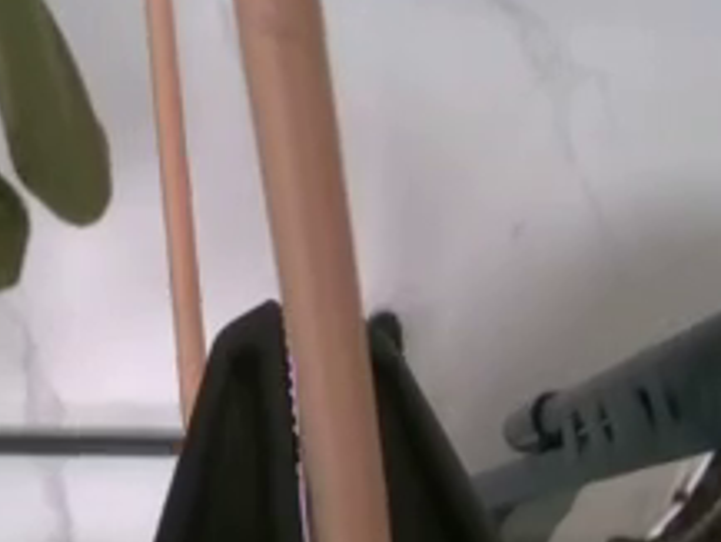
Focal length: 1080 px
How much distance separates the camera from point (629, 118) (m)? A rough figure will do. 1.19 metres
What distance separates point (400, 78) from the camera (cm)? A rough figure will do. 116 centimetres
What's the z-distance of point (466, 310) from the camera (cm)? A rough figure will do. 110 centimetres
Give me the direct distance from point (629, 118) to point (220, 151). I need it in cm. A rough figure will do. 43 centimetres
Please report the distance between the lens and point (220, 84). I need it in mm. 1122 millimetres
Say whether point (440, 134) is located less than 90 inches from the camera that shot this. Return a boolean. true
